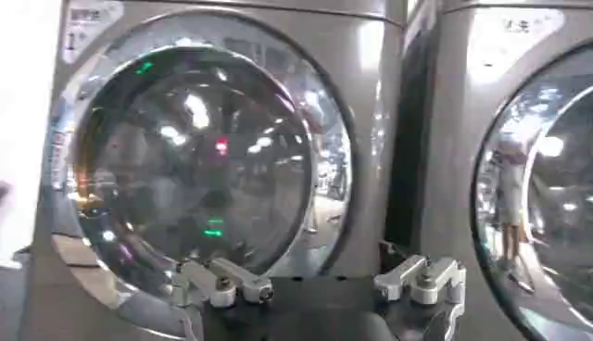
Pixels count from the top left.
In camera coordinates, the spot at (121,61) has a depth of 558 millimeters.
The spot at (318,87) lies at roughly 544 millimeters from the camera.
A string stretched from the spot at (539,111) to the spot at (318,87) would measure 367 millimeters.
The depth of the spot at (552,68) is 498 millimeters.
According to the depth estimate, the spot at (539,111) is 497 millimeters from the camera.
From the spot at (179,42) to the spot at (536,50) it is 609 millimeters.
